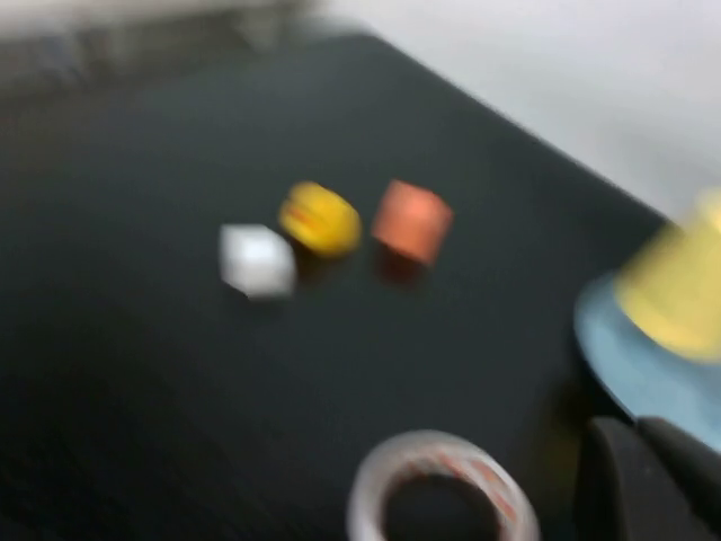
For the spot at (603, 466) versus the spot at (63, 159), the deeper object is the spot at (63, 159).
The spot at (350, 515) lies at roughly 34.8 centimetres from the camera.
Seen from the camera, the spot at (573, 115) lies further off than the spot at (241, 396) by about 29.5 centimetres.
The spot at (681, 326) sits 39.4 centimetres from the camera.
From the lens, the spot at (604, 457) is about 10.0 centimetres away.
